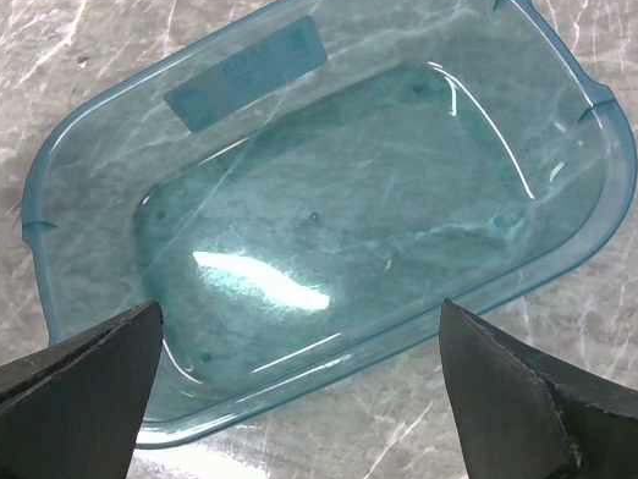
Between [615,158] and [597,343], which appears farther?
[597,343]

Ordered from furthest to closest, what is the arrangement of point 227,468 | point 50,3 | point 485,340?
point 50,3, point 227,468, point 485,340

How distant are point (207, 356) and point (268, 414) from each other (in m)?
0.064

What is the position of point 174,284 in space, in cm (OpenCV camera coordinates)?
(-11.5, 3.6, 38.1)

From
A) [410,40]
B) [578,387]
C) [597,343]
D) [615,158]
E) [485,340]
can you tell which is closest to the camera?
[578,387]

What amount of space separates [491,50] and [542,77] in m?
0.045

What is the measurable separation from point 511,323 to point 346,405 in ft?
0.409

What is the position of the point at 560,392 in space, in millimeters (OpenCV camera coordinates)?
(39, 25, 77)

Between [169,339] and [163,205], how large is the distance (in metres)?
0.113

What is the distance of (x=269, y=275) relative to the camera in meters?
0.367

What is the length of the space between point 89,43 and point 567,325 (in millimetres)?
498

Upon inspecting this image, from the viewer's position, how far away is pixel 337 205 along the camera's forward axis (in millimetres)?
373

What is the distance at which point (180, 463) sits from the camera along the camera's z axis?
0.336m

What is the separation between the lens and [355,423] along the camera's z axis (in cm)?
32.1

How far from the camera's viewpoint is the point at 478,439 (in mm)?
111

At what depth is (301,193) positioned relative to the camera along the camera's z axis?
15.06 inches

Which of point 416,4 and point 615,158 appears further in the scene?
point 416,4

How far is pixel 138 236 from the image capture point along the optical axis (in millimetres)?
401

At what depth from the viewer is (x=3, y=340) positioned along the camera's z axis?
15.60 inches

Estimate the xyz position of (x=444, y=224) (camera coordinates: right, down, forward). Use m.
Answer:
(0.091, -0.011, 0.352)

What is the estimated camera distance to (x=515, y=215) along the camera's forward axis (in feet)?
1.127

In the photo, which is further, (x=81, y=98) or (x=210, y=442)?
(x=81, y=98)
